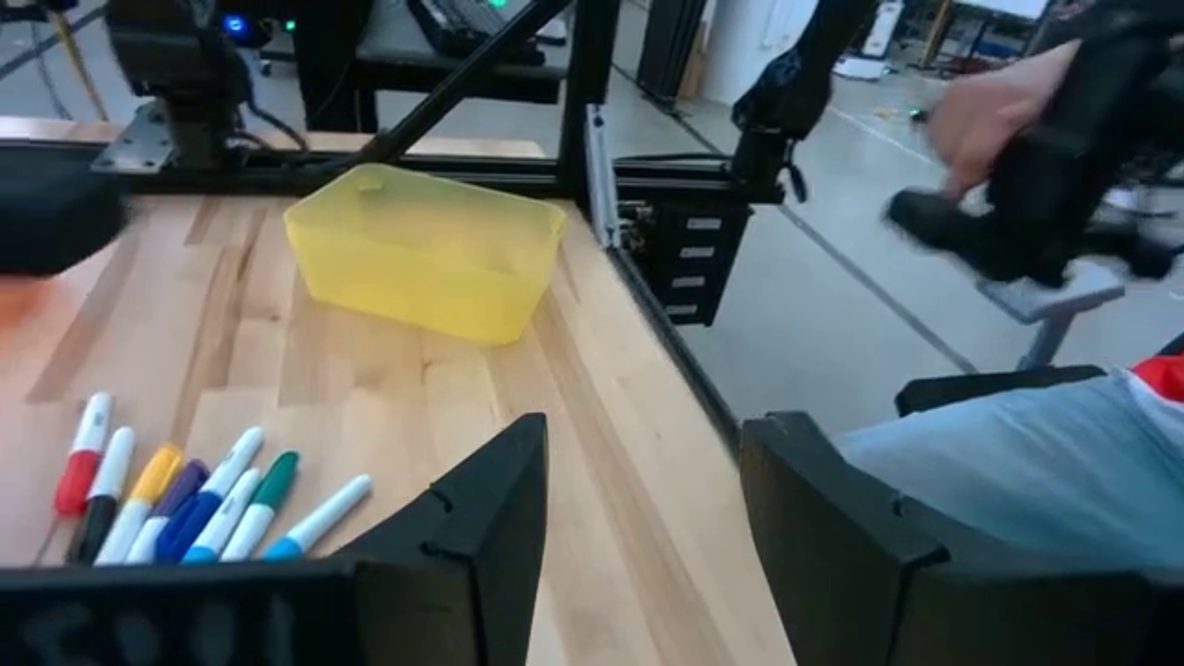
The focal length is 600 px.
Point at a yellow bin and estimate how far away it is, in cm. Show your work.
Location: (393, 261)
Endpoints: (286, 219), (549, 281)
Span in pixels = sqrt((549 - 286)^2 + (281 - 219)^2) = 270 px
True span: about 19.4 cm
Distance = focal length * true span / span in pixels = 600 * 19.4 / 270 = 43.1 cm
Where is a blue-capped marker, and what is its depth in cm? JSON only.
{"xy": [187, 524], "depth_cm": 28.4}
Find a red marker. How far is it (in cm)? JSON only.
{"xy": [76, 481], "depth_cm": 29.2}
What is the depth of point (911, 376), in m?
2.15
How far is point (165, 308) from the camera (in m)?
0.42
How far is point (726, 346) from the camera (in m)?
2.12
